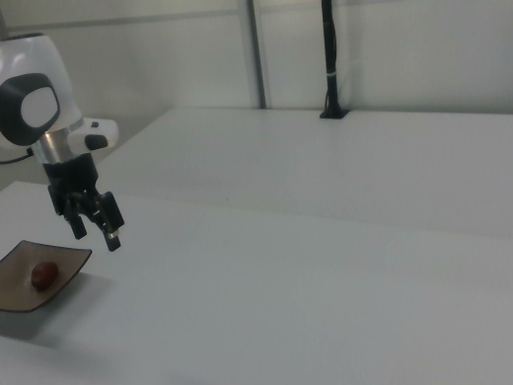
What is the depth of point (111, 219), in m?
0.960
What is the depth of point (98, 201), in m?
0.915
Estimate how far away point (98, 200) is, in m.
0.915
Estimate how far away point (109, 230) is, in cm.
93.8
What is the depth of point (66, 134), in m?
0.875
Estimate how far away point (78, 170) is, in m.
0.912
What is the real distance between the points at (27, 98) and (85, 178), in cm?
17.9
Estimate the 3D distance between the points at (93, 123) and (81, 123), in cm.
1.9
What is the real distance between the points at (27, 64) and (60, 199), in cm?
26.8
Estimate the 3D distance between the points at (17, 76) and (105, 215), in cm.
24.3
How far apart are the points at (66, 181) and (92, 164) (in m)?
0.050
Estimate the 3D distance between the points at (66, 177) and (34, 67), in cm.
17.1
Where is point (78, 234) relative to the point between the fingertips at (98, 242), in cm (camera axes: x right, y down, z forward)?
-3.8, -1.3, 2.0
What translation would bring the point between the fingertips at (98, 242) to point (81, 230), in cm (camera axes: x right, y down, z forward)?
-3.3, -2.0, 2.3
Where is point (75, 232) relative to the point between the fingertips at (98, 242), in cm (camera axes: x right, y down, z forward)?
-4.2, -1.7, 1.5
